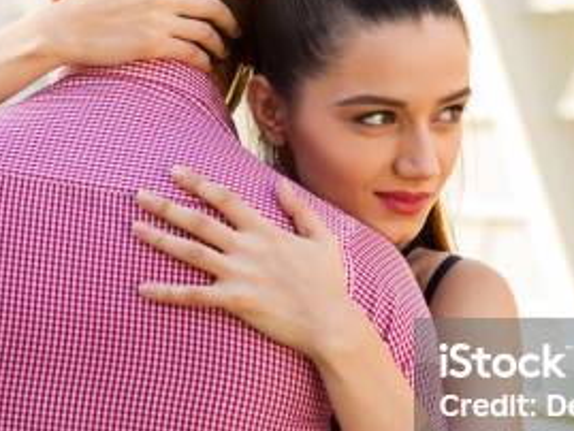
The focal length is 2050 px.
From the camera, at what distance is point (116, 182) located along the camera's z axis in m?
1.83

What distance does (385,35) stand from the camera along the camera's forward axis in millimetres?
2150

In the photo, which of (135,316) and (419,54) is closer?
(135,316)

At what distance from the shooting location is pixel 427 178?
86.5 inches

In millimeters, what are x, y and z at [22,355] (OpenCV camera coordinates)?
(-235, 124, 1818)

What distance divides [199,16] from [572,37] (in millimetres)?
16529

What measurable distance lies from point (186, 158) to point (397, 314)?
9.6 inches

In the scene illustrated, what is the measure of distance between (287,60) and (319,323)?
50 centimetres

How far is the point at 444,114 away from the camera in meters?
2.21

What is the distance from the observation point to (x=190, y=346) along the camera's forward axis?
71.1 inches

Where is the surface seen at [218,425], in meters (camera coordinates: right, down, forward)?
(-0.06, 0.18, 1.80)

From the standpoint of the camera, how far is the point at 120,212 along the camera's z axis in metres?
1.82

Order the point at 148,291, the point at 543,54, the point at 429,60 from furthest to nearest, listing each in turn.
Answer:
the point at 543,54 → the point at 429,60 → the point at 148,291

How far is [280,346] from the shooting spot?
183cm

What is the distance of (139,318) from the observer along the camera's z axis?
70.7 inches

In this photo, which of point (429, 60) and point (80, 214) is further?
point (429, 60)

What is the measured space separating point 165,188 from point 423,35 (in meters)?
0.42

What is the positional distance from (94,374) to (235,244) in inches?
6.8

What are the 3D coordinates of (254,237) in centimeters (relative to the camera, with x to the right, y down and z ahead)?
(-3, 2, 186)

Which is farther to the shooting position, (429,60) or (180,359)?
(429,60)

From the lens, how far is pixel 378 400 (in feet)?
6.00

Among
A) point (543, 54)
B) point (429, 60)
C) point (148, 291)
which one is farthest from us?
point (543, 54)

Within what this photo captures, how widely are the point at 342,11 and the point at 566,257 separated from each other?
1667 cm
